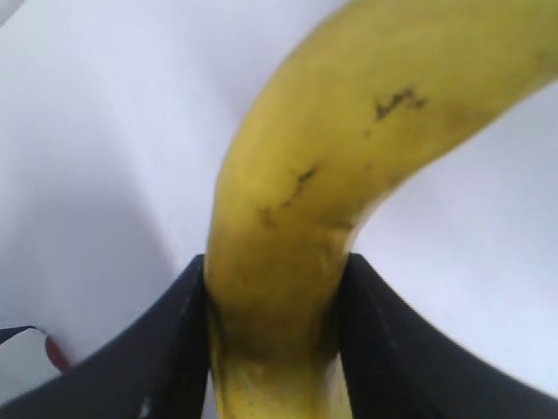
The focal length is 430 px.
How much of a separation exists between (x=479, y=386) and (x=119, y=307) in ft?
0.802

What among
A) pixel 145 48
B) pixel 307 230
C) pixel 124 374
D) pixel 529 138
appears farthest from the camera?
pixel 145 48

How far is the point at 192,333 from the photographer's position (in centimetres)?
8.6

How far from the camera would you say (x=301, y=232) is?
0.089 meters

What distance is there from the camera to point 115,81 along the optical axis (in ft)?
0.790

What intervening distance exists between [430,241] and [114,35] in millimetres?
197

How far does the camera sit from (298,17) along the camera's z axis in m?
0.185

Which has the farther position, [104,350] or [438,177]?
[438,177]

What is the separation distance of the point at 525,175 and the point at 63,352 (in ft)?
0.861

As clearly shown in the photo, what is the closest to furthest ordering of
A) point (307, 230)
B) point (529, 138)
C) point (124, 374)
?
point (124, 374) → point (307, 230) → point (529, 138)

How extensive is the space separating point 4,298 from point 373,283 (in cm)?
30.8

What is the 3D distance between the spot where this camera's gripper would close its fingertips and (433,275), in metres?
0.091

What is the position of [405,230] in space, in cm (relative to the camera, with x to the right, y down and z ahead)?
(5.4, 1.6, 18.4)

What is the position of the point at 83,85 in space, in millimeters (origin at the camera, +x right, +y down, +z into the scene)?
(-116, -63, 253)

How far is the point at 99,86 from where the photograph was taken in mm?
247

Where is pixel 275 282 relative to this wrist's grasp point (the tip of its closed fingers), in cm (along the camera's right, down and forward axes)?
(0.0, -0.6, -2.9)

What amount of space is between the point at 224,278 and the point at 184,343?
0.019m

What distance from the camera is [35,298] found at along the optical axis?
11.62 inches

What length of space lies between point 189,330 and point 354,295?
0.122 ft

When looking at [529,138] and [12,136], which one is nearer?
[529,138]

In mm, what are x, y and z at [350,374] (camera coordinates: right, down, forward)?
(17, 44, 104)

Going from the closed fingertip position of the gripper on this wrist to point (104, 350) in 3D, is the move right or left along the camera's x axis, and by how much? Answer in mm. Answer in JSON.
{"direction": "left", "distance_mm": 29}

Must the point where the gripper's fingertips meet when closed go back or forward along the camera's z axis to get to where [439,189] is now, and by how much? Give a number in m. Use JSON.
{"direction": "forward", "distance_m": 0.054}

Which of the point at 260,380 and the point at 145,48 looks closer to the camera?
the point at 260,380

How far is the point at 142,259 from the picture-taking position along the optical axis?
0.254 m

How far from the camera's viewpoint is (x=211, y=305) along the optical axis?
0.100 metres

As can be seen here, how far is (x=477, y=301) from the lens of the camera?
0.581ft
